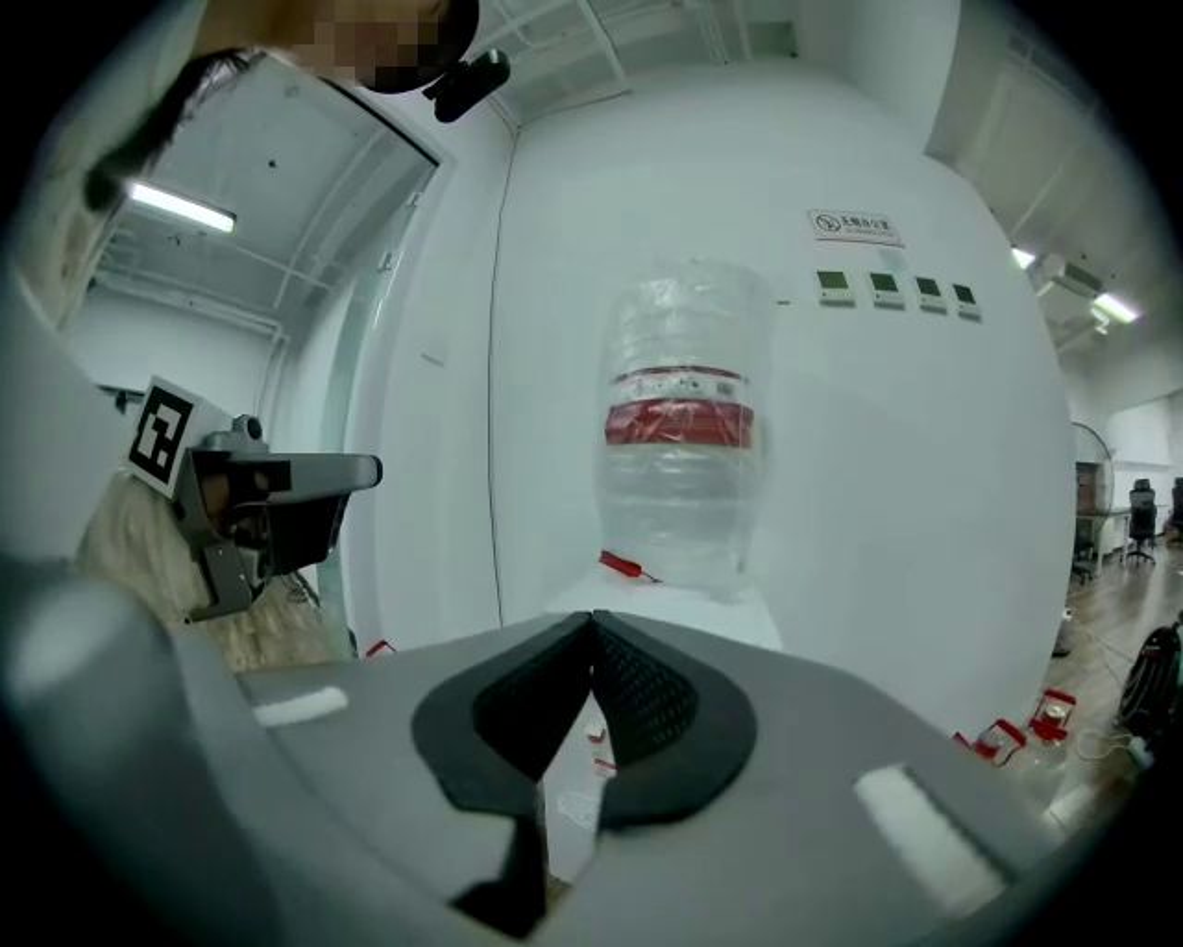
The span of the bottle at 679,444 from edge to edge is 215 millimeters.
